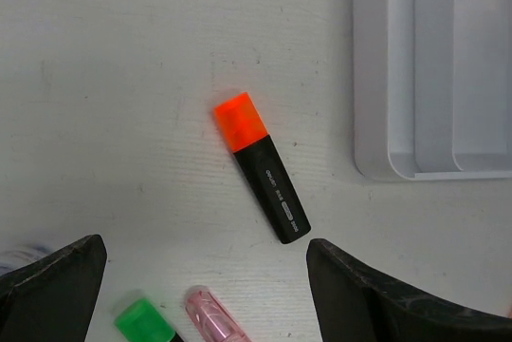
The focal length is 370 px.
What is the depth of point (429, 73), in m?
0.26
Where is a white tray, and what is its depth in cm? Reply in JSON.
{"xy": [440, 44], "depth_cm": 25.1}
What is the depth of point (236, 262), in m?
0.26
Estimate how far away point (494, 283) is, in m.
0.30
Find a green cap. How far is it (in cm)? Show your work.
Position in the image: (141, 323)
Opposite edges: (128, 341), (160, 314)
Size in the image = sqrt((160 - 128)**2 + (341 - 314)**2) = 42 px
Real size ~ 2.6 cm
Distance from the camera = focal length * real size / size in the image = 370 * 2.6 / 42 = 22.9 cm
